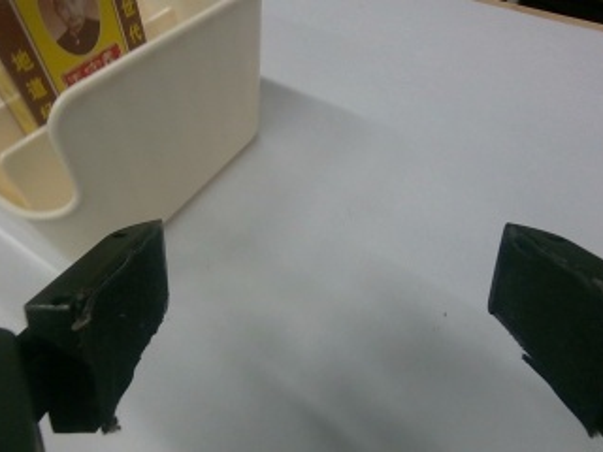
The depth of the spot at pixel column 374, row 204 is 0.22 meters.
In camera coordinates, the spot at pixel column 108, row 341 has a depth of 0.07 meters.
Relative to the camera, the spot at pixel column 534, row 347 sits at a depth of 0.08 meters.
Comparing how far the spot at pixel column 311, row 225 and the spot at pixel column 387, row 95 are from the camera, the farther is the spot at pixel column 387, row 95.
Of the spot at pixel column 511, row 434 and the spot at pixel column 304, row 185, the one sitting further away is the spot at pixel column 304, row 185.
